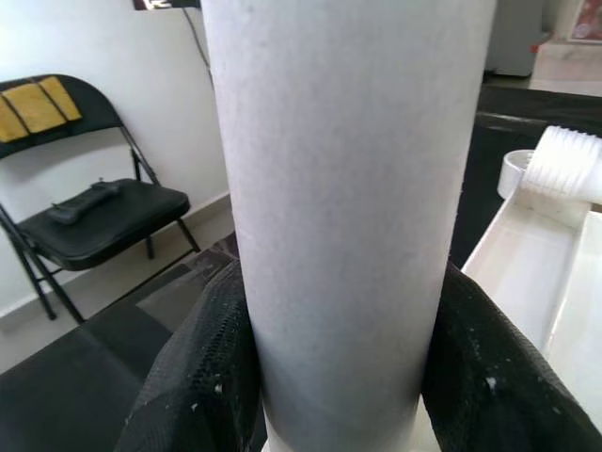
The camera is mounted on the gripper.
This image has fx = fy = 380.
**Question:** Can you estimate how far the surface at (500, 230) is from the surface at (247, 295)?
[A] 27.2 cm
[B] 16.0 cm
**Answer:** A

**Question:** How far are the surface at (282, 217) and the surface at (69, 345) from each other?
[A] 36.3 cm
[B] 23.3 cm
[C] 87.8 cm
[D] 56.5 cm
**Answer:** B

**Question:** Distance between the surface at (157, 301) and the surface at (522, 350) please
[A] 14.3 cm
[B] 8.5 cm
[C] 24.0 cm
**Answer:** C

